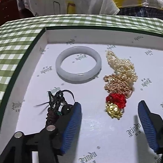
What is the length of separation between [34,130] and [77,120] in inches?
2.36

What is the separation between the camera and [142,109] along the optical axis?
9.9 centimetres

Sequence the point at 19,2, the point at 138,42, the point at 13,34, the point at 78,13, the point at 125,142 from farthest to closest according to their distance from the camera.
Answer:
the point at 19,2 → the point at 78,13 → the point at 13,34 → the point at 138,42 → the point at 125,142

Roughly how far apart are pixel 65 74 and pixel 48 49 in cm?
8.1

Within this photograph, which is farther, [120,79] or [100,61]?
[100,61]

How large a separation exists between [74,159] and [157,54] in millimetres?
218

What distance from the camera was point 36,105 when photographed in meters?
0.144

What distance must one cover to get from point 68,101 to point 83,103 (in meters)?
0.019

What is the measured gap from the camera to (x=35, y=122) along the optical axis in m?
0.131

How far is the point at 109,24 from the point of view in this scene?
0.283 meters

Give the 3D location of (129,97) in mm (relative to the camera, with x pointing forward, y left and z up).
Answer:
(141, -59, -21)

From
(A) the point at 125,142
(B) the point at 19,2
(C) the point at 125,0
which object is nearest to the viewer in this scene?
(A) the point at 125,142

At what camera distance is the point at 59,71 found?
0.547 feet

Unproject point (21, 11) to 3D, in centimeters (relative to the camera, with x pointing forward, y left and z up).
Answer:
(166.3, 114.5, 116.7)

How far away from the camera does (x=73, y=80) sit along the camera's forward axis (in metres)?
0.163

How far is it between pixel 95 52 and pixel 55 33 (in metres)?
0.087

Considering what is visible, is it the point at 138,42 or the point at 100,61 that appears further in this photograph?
the point at 138,42

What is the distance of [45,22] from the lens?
287 millimetres

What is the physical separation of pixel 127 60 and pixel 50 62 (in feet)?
0.399

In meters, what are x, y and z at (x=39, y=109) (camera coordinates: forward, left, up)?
(0.141, 0.054, -0.034)

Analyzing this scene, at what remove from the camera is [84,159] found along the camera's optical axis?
0.103 m

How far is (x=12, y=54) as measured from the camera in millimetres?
215

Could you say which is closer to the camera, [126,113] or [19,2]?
[126,113]
